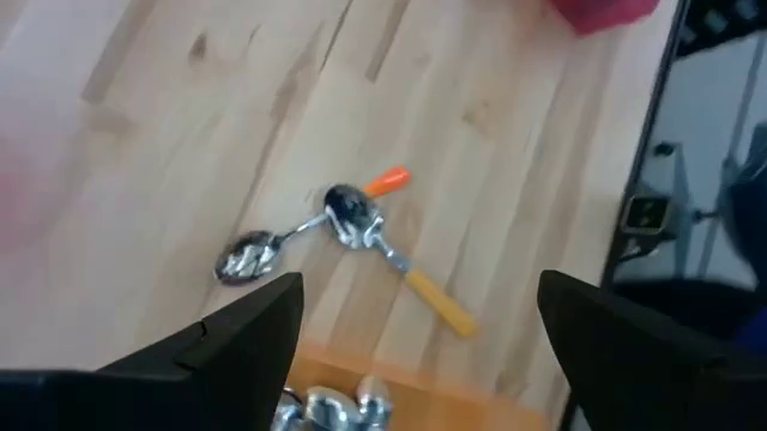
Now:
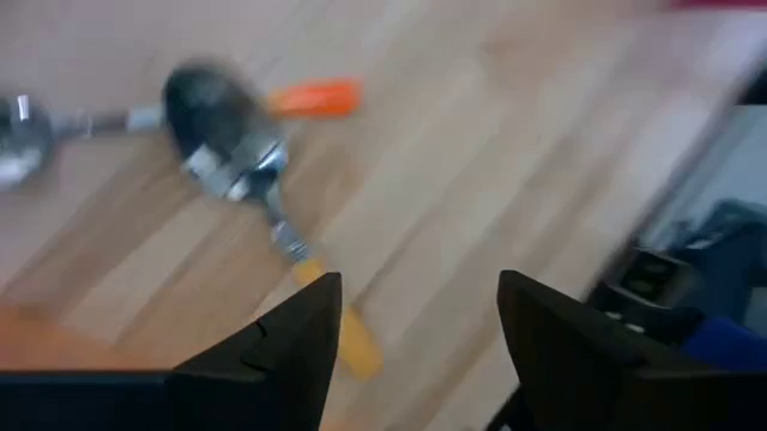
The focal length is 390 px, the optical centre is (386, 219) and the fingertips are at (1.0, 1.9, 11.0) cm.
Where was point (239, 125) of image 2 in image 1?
[362, 207]
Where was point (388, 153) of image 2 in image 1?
[434, 196]
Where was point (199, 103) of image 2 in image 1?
[352, 203]
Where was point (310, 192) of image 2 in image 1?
[399, 232]
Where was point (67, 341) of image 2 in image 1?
[306, 348]
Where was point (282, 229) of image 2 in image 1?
[391, 257]
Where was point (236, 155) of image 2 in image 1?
[363, 223]
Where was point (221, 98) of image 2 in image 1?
[357, 197]
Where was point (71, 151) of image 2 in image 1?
[285, 249]
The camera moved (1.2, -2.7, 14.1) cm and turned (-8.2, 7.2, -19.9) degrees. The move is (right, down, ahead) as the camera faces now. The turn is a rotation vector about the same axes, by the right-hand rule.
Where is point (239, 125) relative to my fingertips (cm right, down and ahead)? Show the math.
Same point in image 1: (362, 207)
Lens distortion: small
With the camera's turn undone = (362, 207) rotated by (8.2, -7.2, 19.9) degrees = (328, 135)
Shift in x = 328 - 239 = 89 px
Pixels from centre = 328 - 386 = -58 px
Depth = (focal length × move right - pixels from centre × move ahead) / shift = (390 × 1.2 - (-58) × 14.1) / 89 = (468 - (-817.8)) / 89 = 1285.8 / 89 = 14.4 cm
Right of the camera = (x - centre x) × depth / focal length = (239 - 386) × 14.4 / 390 = -5.4 cm
Down from the camera = (y - centre y) × depth / focal length = (125 - 219) × 14.4 / 390 = -3.5 cm
Offset = (right, down, depth) - fingertips = (-5.4, -3.5, 14.4) - (1.0, 1.9, 11.0) = (-6.4, -5.4, 3.4) cm
Between the fingers? no
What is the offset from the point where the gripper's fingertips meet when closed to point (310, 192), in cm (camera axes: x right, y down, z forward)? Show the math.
Same point in image 1: (399, 232)
Lens distortion: small
With the camera's turn undone = (399, 232) rotated by (8.2, -7.2, 19.9) degrees = (355, 172)
Shift in x = 355 - 310 = 45 px
Pixels from centre = 355 - 386 = -31 px
Depth = (focal length × move right - pixels from centre × move ahead) / shift = (390 × 1.2 - (-31) × 14.1) / 45 = (468 - (-437.1)) / 45 = 905.1 / 45 = 20.1 cm
Right of the camera = (x - centre x) × depth / focal length = (310 - 386) × 20.1 / 390 = -3.9 cm
Down from the camera = (y - centre y) × depth / focal length = (192 - 219) × 20.1 / 390 = -1.4 cm
Offset = (right, down, depth) - fingertips = (-3.9, -1.4, 20.1) - (1.0, 1.9, 11.0) = (-4.9, -3.3, 9.1) cm
Between the fingers? no
